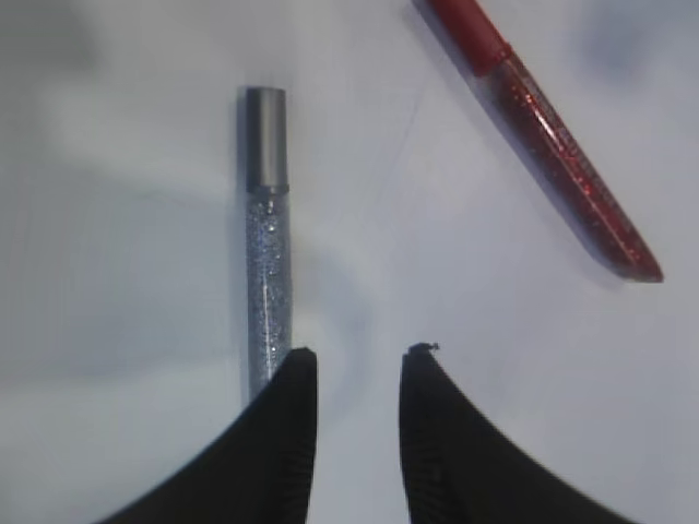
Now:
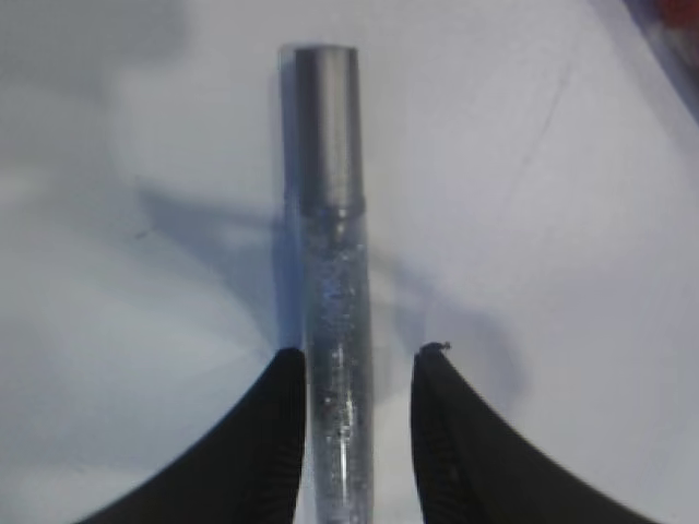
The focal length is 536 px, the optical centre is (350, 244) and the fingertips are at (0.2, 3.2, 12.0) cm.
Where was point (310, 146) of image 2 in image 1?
[253, 148]
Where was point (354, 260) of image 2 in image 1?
[281, 223]
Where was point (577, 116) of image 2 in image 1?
[426, 130]
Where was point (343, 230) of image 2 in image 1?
[273, 204]
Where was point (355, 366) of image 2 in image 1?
[280, 296]
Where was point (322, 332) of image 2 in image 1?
[257, 272]
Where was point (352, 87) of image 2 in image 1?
[281, 114]
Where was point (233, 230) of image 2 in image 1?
[200, 199]
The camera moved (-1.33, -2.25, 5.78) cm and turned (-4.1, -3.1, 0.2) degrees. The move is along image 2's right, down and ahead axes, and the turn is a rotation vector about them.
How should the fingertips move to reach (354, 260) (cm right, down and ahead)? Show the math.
Match in image 1: (281, 223)
Lens distortion: small
Corrected for the turn = (281, 223) rotated by (4.1, 3.1, -0.2) degrees = (310, 185)
Parallax in y = 185 - 260 = -75 px
Pixels from centre = 185 - 244 = -59 px
Depth = (focal length × move down - pixels from centre × move ahead) / parallax = (536 × (-2.25) - (-59) × 5.78) / (-75) = (-1206 - (-341.02)) / (-75) = -864.98 / (-75) = 11.5 cm
Right of the camera = (x - centre x) × depth / focal length = (354 - 350) × 11.5 / 536 = 0.1 cm
Down from the camera = (y - centre y) × depth / focal length = (260 - 244) × 11.5 / 536 = 0.3 cm
From the fingertips = (right, down, depth) - fingertips = (0.1, 0.3, 11.5) - (0.2, 3.2, 12.0) = (-0.1, -2.9, -0.5) cm
Would closing now pinch that exact spot? no
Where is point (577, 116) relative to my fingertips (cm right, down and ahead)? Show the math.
Match in image 1: (426, 130)
Lens distortion: small
Corrected for the turn = (426, 130) rotated by (4.1, 3.1, -0.2) degrees = (457, 88)
Parallax in x = 457 - 577 = -120 px
Pixels from centre = 457 - 350 = 107 px
Depth = (focal length × move right - pixels from centre × move ahead) / parallax = (536 × (-1.33) - 107 × 5.78) / (-120) = (-712.88 - 618.46) / (-120) = -1331.34 / (-120) = 11.1 cm
Right of the camera = (x - centre x) × depth / focal length = (577 - 350) × 11.1 / 536 = 4.7 cm
Down from the camera = (y - centre y) × depth / focal length = (116 - 244) × 11.1 / 536 = -2.7 cm
From the fingertips = (right, down, depth) - fingertips = (4.7, -2.7, 11.1) - (0.2, 3.2, 12.0) = (4.5, -5.9, -0.9) cm
Would closing now pinch that exact spot? no
